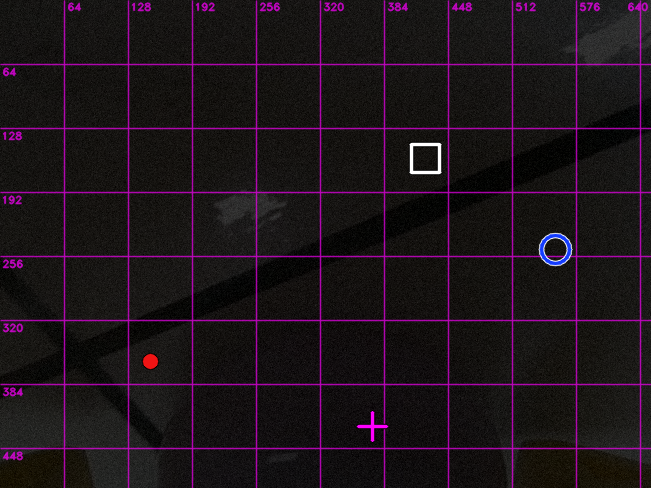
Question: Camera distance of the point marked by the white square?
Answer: About 7.8 cm.

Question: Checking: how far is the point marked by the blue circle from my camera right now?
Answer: It's about 8.4 cm away.

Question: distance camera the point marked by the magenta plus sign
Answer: It's 8.0 cm away.

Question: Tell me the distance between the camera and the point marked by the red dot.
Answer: Maybe 9.8 cm.

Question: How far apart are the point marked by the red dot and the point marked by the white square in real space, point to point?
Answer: About 5.3 cm, straight-line.

